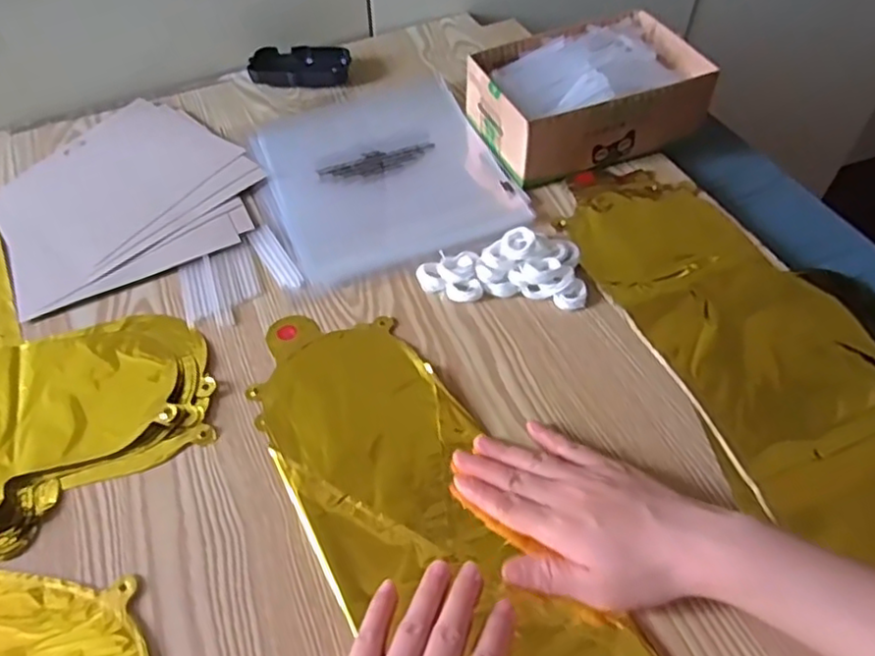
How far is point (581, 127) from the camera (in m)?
0.567
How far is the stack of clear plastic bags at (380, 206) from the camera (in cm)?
62.2
